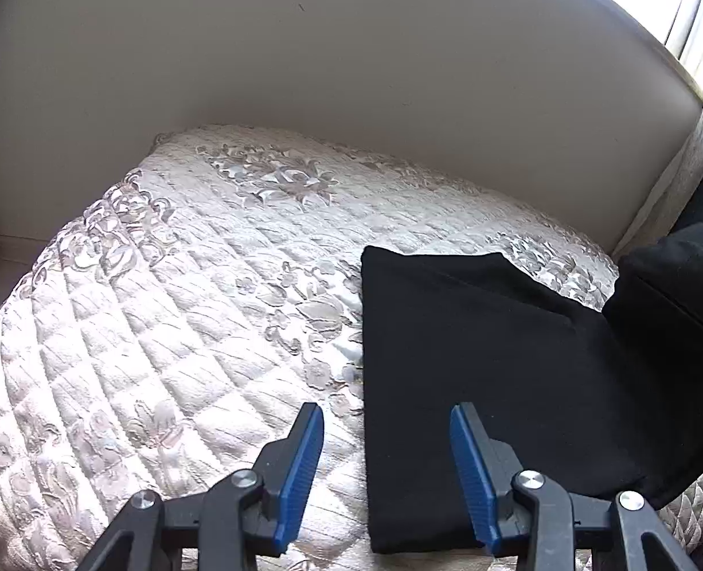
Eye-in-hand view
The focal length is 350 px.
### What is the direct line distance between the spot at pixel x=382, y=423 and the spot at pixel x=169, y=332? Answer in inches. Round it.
5 in or so.

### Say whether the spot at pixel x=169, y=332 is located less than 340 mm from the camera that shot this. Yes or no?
yes

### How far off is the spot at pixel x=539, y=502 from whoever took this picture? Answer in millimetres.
Roughly 58 mm.

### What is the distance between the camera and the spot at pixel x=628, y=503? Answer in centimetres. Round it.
That's 5 cm.

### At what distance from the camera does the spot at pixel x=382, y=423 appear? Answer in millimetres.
Roughly 165 mm from the viewpoint.

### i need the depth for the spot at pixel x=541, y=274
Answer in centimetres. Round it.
About 35 cm from the camera.

